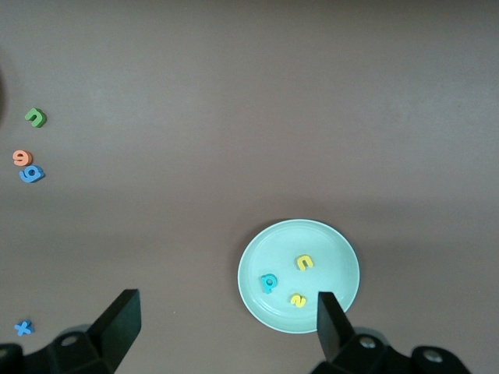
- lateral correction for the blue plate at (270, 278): Right
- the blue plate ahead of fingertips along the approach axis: 32.8cm
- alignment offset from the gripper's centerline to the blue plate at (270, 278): Right by 4.7cm, down by 13.1cm
